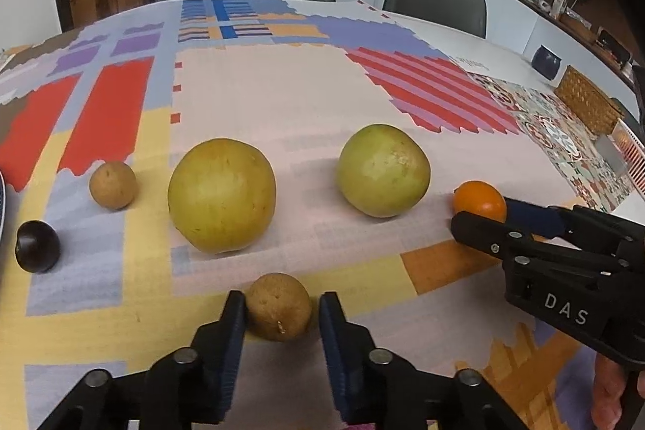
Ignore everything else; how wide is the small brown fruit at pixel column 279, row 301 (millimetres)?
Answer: 24
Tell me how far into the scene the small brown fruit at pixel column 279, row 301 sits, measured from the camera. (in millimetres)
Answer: 108
